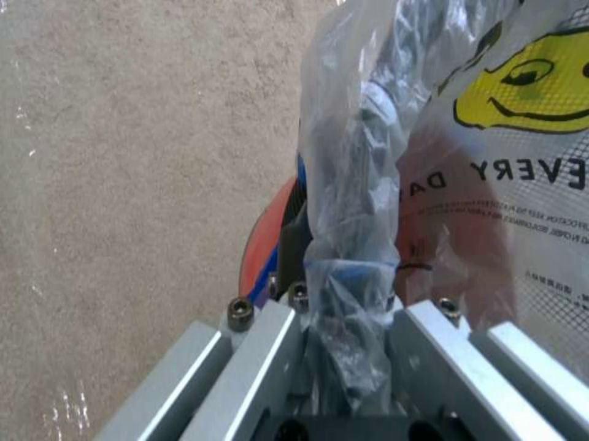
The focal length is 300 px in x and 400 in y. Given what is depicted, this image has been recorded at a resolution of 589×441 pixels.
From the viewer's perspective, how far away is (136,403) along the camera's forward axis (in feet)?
0.215

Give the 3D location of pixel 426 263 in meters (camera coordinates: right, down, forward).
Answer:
(0.100, 0.025, 0.229)

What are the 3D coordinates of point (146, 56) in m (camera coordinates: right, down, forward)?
(-0.232, -0.192, 0.463)

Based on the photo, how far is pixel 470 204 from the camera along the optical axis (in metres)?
0.201

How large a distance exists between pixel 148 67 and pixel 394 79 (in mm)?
473

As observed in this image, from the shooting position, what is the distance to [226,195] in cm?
46.7

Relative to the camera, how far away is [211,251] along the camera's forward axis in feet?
1.441

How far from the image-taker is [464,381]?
0.067m

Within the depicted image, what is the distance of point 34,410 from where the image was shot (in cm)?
33.2

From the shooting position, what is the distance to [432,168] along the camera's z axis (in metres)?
0.203

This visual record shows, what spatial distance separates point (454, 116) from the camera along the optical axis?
0.174 meters

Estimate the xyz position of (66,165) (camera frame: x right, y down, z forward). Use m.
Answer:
(-0.301, -0.054, 0.391)

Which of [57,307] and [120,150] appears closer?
[57,307]

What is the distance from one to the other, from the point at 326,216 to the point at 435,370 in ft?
0.142

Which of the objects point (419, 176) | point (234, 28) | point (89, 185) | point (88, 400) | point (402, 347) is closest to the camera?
point (402, 347)

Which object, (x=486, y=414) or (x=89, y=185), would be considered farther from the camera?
(x=89, y=185)

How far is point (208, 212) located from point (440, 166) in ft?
1.109

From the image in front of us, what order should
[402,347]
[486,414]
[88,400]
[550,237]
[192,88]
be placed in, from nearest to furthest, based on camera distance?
[486,414], [402,347], [550,237], [88,400], [192,88]

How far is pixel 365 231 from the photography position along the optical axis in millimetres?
91

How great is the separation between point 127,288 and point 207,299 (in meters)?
0.103

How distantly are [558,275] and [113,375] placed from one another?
0.439 m

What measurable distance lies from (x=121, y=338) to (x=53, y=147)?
0.209m
